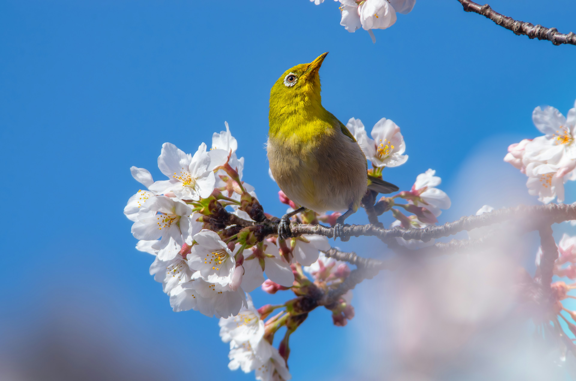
### Need depth of the cherry blossom at (207, 298) from the camera.
The distance between the lens and the cherry blossom at (207, 298) is 0.177 m.

### Between the cherry blossom at (207, 298) and the point at (172, 161), how far is it?
The direct distance between the point at (172, 161) and the cherry blossom at (207, 298) works out to 0.060 m.

### Who's farther from the camera here, the yellow-green bird at (315, 151) or the point at (168, 228)?
Checking the yellow-green bird at (315, 151) against the point at (168, 228), the farther from the camera turns out to be the yellow-green bird at (315, 151).

### Measure the straight-line distance from the yellow-green bird at (315, 151) to the point at (168, 228).
From the yellow-green bird at (315, 151) to the point at (168, 228) it is 0.087 m.

